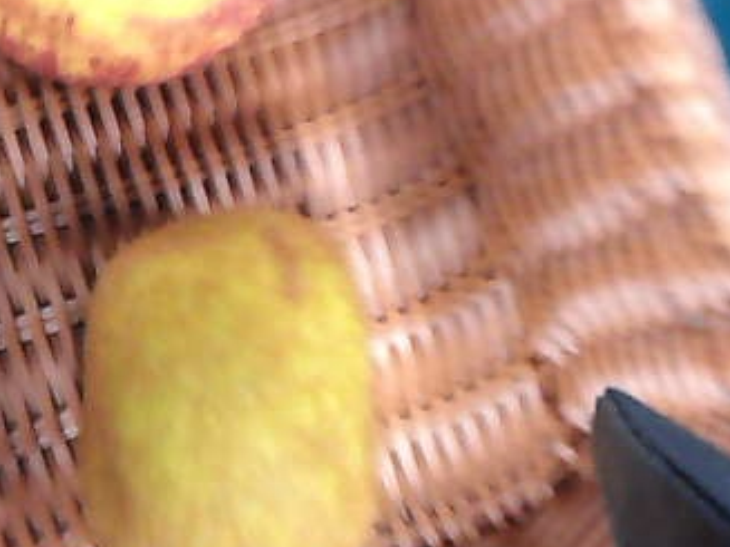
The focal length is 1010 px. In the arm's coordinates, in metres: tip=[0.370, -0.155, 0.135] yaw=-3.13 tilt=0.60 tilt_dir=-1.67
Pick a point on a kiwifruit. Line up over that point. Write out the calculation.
Kiwifruit: pixel (226, 400)
Where the gripper would land: (279, 424)
Offset right in the image ≈ -0.008 m
Offset up in the image ≈ 0.004 m
Image right, in the arm's axes = (cos(yaw), sin(yaw)) = (cos(-3.13), sin(-3.13)) = (-1.000, -0.012)
Image up, in the arm's axes = (-sin(yaw), cos(yaw)) = (0.012, -1.000)
Move = offset right · image right + offset up · image up = -0.008 · (-1.000, -0.012) + 0.004 · (0.012, -1.000) = (0.008, -0.004) m
Target = tip + move = (0.370, -0.155) + (0.008, -0.004) = (0.378, -0.159) m
Distance to move = √(0.008² + (-0.004)²) = 0.009 m
Lined up to begin with (within 0.02 m)? 0.009 < 0.02, so yes
